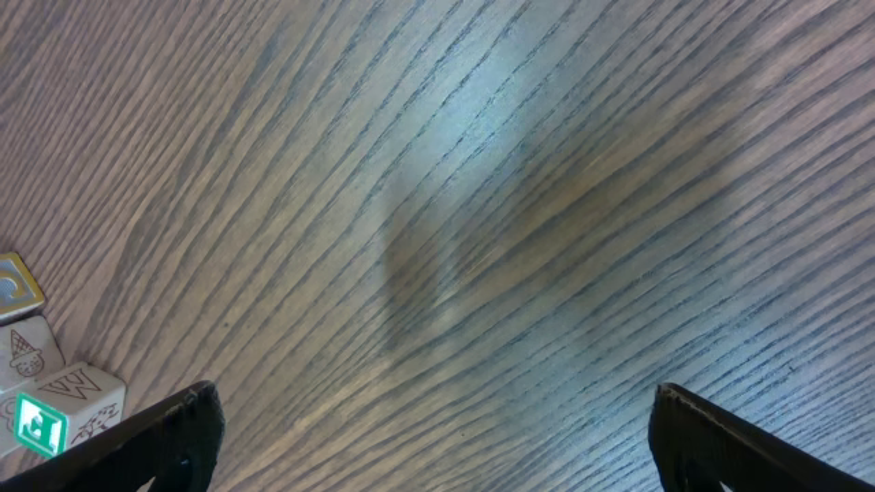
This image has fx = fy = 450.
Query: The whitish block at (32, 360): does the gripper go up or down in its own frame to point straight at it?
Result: down
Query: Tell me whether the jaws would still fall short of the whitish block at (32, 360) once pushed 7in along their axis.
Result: no
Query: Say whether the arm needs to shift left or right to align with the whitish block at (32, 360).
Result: left
